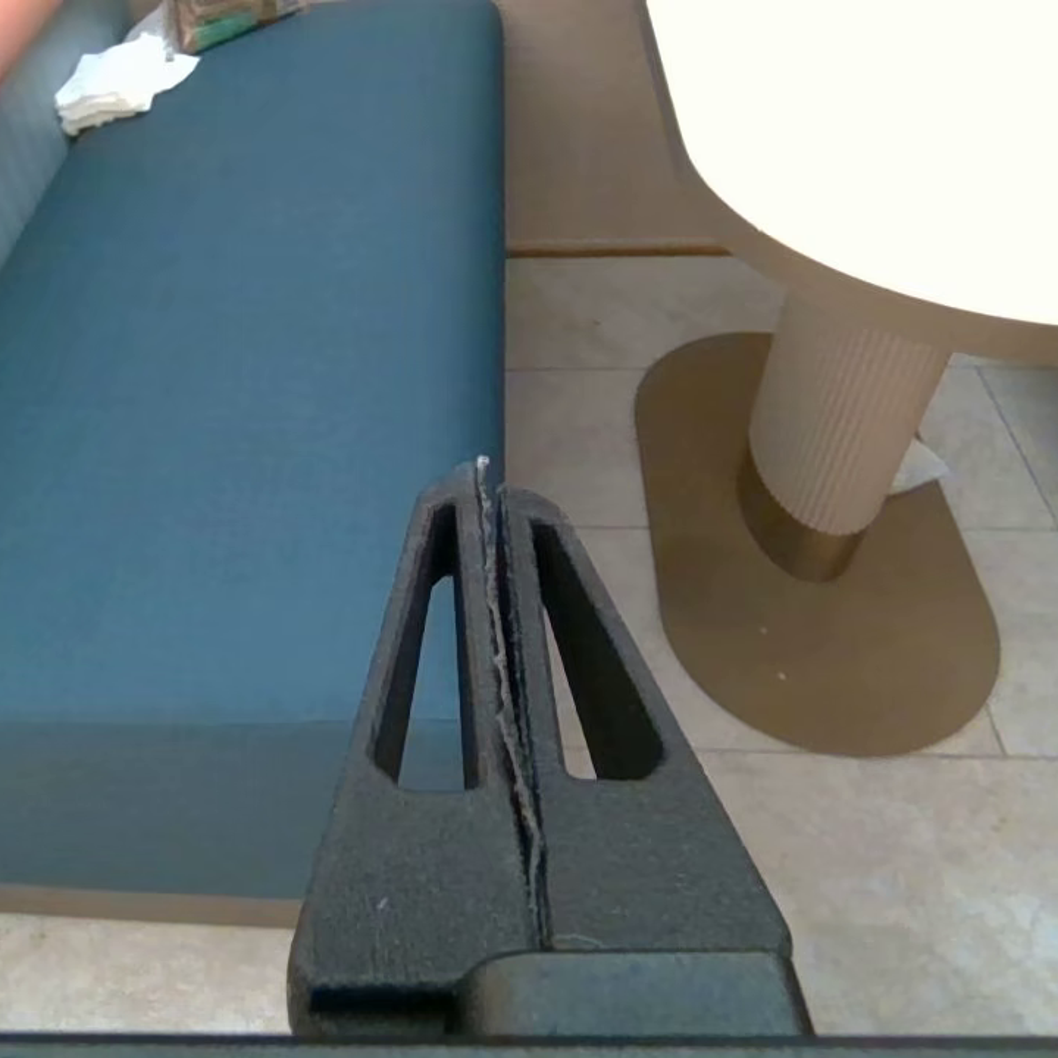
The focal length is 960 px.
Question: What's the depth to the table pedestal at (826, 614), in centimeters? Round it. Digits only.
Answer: 112

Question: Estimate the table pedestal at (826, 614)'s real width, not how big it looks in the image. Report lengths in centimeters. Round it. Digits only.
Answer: 39

